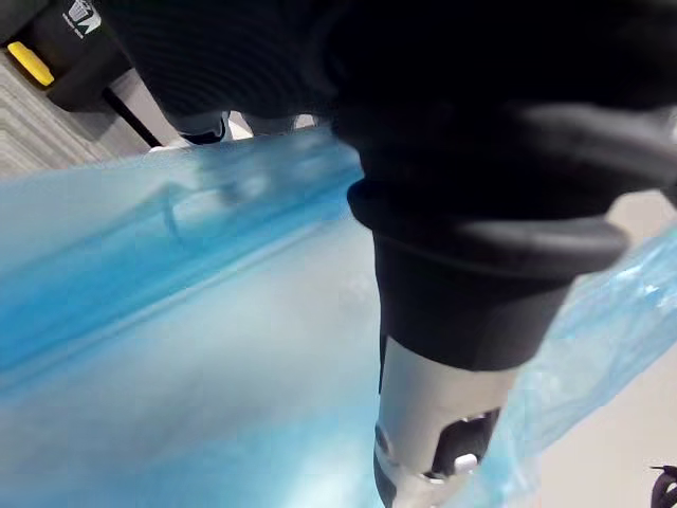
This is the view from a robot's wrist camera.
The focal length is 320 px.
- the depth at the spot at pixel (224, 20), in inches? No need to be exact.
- About 2 inches.
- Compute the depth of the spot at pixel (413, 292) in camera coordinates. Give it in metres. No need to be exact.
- About 0.07 metres.
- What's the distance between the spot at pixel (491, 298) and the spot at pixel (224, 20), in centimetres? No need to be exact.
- About 7 centimetres.
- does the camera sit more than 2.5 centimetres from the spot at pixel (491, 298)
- Yep.
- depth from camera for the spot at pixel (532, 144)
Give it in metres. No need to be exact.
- About 0.04 metres.
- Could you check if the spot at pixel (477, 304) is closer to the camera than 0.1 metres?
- Yep.
